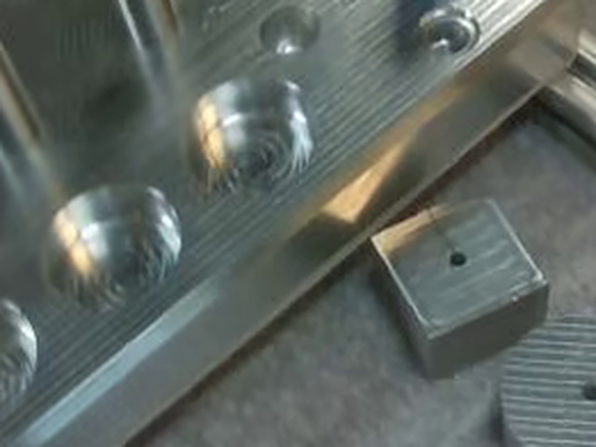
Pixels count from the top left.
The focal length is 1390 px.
[INFO] the spot at pixel x=145, y=110 depth value: 41.6 cm
[INFO] estimated 3D distance, the spot at pixel x=58, y=370 to the fixture at pixel x=138, y=158: 7.0 cm
[INFO] depth at the fixture at pixel x=138, y=158: 40.8 cm
[INFO] the spot at pixel x=224, y=258 camera distance: 38.6 cm
[INFO] range to the spot at pixel x=366, y=224: 41.9 cm
